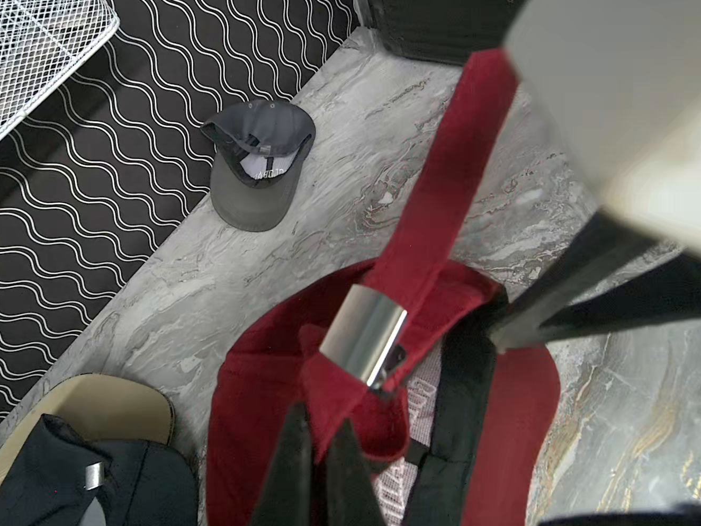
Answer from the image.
depth from camera for the spot at pixel (154, 472)
Round it.
Answer: 0.39 m
What distance separates the spot at pixel (84, 12) from the camera? Round it.
Answer: 0.31 m
Any idea how far the spot at pixel (84, 12) is from the spot at pixel (86, 381)? Round it.
Answer: 0.41 m
I'd like the distance from the camera to the spot at pixel (30, 90). Round it.
Answer: 0.31 m
